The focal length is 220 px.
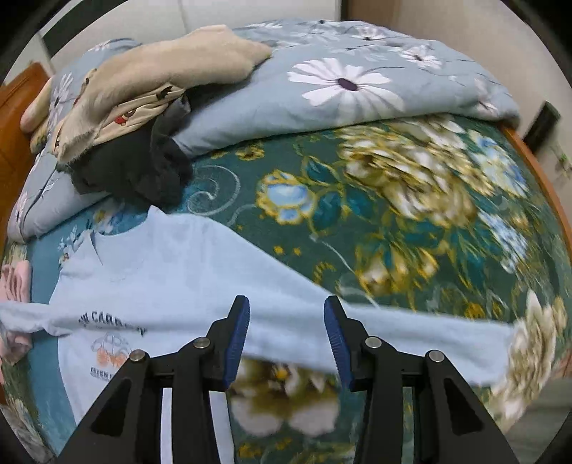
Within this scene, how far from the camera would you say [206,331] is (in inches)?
7.86

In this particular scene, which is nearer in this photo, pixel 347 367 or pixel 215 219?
pixel 347 367

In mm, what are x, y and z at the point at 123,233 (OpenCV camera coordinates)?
(-241, -15, 263)

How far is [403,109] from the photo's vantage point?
0.984ft

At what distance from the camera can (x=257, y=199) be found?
10.62 inches

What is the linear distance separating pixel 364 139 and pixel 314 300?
10.24 inches

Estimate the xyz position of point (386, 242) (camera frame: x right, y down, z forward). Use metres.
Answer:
(0.117, -0.002, 0.231)

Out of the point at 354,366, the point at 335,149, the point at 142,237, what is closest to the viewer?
the point at 354,366

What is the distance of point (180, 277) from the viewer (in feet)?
0.747

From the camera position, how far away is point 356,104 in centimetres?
28.9

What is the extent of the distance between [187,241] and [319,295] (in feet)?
0.542

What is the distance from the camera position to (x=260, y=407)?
171 millimetres

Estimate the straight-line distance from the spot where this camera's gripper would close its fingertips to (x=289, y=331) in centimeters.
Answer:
8.8

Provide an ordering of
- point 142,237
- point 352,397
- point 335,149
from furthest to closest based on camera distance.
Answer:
point 335,149 > point 142,237 > point 352,397

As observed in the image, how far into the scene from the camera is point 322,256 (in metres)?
0.232

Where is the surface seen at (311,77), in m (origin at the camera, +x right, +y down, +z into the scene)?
(0.049, -0.298, 0.306)

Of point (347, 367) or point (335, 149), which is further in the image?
point (335, 149)

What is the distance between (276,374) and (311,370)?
35mm

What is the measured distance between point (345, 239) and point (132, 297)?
27.2cm

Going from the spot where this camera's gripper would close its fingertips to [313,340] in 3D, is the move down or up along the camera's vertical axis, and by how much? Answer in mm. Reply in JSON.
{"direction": "down", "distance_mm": 58}

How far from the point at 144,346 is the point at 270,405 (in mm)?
156

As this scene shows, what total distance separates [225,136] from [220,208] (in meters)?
0.119

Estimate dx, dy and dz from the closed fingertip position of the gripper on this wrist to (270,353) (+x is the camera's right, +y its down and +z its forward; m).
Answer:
(-0.015, 0.071, 0.065)

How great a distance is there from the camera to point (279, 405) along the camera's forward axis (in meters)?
0.171

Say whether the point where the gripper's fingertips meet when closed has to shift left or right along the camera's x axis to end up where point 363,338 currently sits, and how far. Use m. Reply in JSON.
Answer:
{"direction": "right", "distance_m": 0.031}

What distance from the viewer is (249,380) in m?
0.184

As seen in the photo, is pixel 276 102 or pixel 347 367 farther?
pixel 276 102
